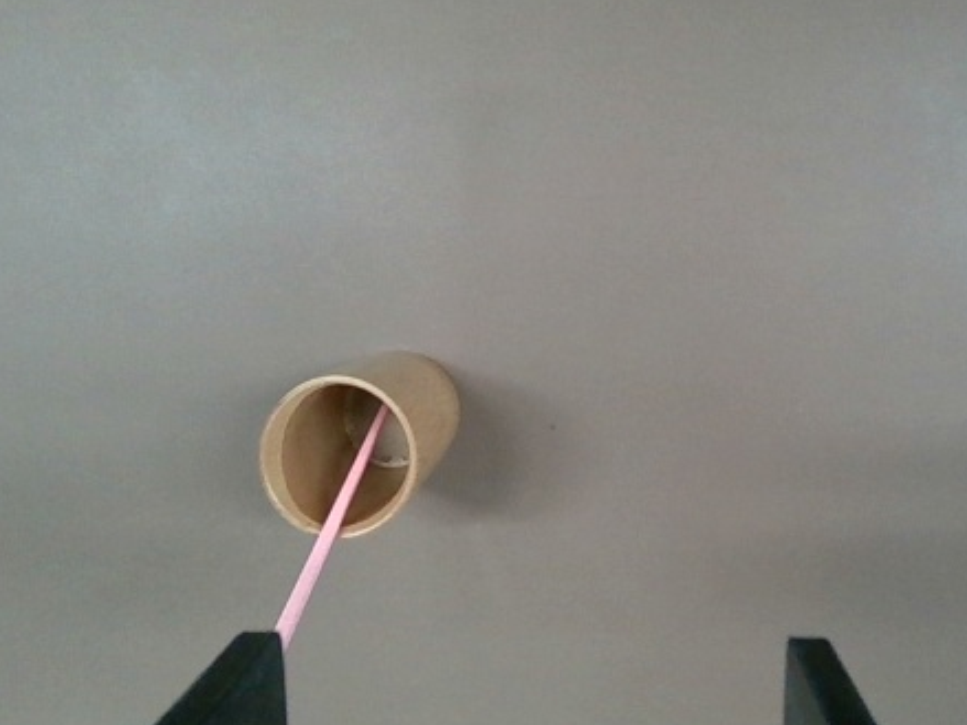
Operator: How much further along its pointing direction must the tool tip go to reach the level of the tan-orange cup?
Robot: 0.306 metres
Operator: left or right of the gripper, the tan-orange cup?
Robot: Left
